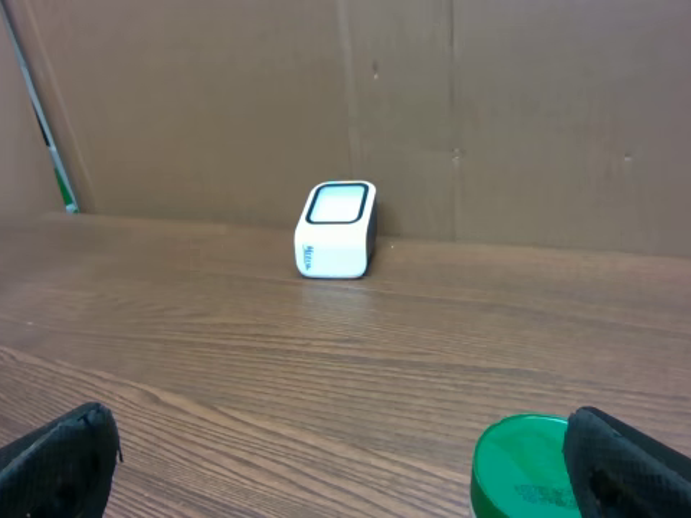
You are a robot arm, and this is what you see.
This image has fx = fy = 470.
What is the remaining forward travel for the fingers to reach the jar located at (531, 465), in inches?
3.1 in
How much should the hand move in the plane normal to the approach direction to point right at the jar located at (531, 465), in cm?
right: 8.3 cm and down: 9.9 cm
